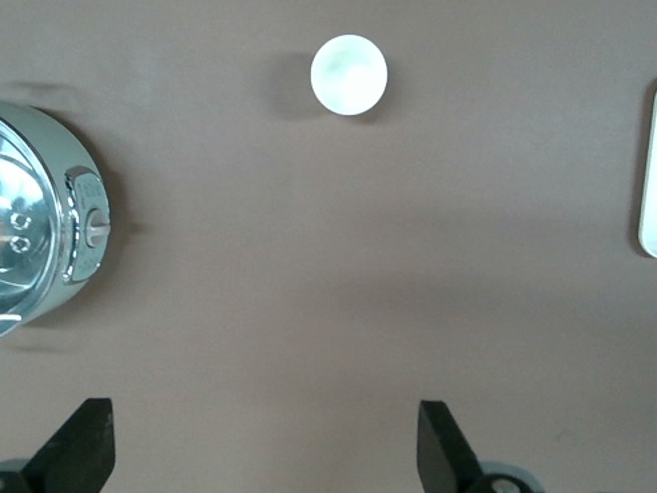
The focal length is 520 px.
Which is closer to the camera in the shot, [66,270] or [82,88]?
[66,270]

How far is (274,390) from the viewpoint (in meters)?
0.65

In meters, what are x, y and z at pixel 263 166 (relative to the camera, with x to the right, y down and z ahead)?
(-0.077, -0.095, 0.606)

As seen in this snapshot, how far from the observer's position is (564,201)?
635 mm

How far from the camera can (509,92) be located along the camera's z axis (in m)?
0.61

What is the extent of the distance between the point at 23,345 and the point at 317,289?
0.37 m

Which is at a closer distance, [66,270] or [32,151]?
[32,151]

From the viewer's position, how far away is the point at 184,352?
0.64 metres

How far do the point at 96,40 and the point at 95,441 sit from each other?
1.827 feet

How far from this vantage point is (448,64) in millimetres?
600

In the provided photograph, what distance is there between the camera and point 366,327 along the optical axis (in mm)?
647

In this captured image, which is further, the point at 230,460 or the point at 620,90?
the point at 230,460

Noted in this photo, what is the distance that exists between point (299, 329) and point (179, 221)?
0.20 meters

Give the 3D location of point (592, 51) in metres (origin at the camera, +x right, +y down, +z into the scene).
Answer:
(0.304, -0.226, 0.607)

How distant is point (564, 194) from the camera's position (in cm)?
63.4

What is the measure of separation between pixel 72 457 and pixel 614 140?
0.67 m

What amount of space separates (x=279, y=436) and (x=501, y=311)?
32.0 cm

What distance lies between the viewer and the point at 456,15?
59.1 centimetres

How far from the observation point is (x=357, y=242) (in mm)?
628

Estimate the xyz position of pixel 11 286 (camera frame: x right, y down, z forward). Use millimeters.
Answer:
(-324, 41, 509)

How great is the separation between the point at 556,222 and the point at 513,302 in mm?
110

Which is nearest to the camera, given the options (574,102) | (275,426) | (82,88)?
(82,88)

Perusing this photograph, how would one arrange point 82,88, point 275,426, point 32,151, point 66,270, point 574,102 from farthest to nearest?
point 275,426 > point 574,102 > point 82,88 > point 66,270 > point 32,151
